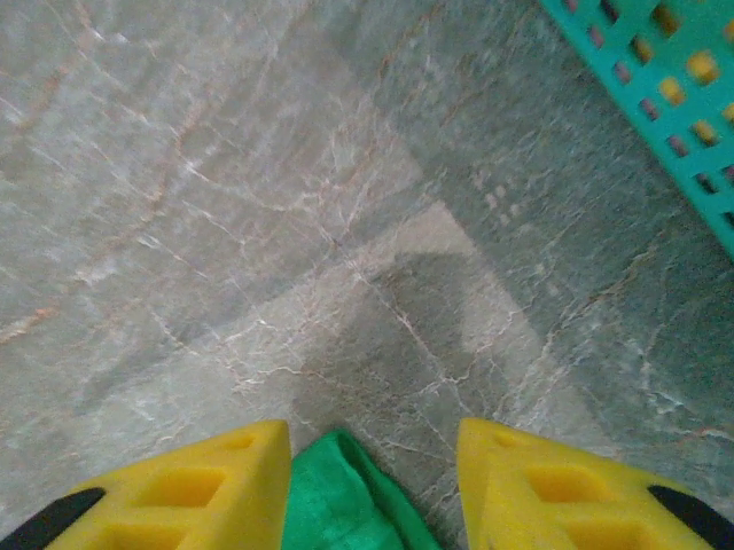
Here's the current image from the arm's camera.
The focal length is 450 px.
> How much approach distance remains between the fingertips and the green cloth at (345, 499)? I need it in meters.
0.015 meters
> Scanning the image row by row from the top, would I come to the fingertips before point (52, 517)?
yes
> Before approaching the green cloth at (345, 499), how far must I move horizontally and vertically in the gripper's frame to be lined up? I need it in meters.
0.008 meters left / 0.039 meters down
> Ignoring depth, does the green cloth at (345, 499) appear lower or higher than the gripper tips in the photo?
lower
